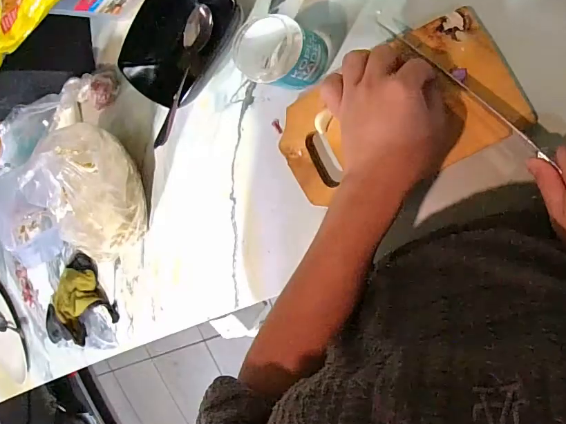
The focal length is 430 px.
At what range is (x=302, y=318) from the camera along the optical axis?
332mm

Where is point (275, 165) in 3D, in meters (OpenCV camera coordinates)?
(-0.010, -0.049, 0.459)

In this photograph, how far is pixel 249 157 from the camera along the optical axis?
0.48 meters

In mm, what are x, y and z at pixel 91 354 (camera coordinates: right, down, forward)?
(-370, 227, 695)

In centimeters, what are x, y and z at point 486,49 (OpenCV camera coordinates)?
(17.2, -15.9, 34.4)

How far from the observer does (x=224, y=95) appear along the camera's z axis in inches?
18.98

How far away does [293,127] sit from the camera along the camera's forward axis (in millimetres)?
440

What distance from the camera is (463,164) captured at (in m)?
0.39

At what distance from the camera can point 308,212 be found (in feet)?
1.44

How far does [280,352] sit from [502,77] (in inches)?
12.23

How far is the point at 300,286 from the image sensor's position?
1.120 ft

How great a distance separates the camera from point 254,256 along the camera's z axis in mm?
486

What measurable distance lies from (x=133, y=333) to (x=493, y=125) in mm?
569

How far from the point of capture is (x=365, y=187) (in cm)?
31.3

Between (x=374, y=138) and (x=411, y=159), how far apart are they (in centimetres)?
3.2
